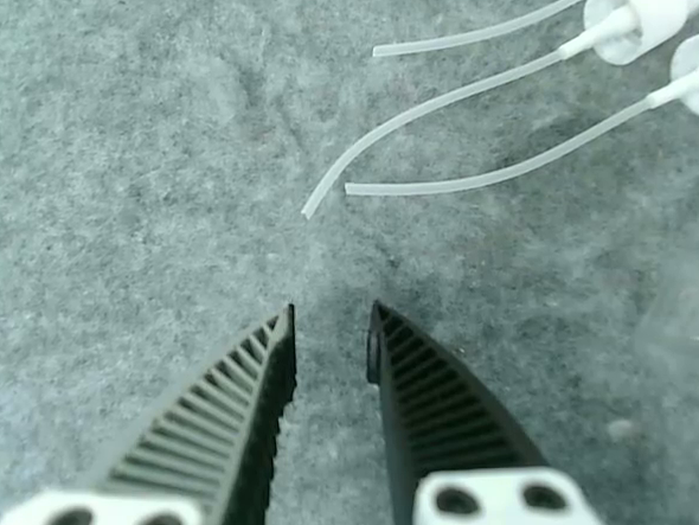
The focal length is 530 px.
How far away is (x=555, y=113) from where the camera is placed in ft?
0.501

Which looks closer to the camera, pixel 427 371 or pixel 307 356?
pixel 427 371

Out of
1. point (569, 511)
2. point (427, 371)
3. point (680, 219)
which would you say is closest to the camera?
point (569, 511)

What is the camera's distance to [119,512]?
7.1cm

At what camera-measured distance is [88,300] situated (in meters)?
0.155

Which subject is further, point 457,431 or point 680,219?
point 680,219

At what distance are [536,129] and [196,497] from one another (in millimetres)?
128

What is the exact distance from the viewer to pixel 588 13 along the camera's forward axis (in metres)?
0.149

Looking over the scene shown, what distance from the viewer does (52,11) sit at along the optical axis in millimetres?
174

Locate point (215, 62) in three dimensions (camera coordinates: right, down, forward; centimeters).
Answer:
(-4.1, -6.1, 16.5)

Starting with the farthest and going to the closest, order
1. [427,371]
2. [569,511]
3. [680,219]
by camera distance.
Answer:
[680,219] > [427,371] > [569,511]

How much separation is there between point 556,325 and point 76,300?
134 millimetres

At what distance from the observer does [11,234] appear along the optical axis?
0.527 ft

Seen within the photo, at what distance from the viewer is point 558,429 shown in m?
0.137

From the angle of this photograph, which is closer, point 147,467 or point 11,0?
point 147,467

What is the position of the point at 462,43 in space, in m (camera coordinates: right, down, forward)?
(0.034, -0.065, 0.159)

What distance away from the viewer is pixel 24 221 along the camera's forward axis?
16.1 cm

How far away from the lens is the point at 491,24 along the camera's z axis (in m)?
0.160

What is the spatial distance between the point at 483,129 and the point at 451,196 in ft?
0.072

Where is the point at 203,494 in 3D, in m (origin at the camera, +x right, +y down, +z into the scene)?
(-0.021, 0.034, 0.078)

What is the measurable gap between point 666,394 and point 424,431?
8.2cm

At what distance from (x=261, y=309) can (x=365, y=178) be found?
0.157 feet
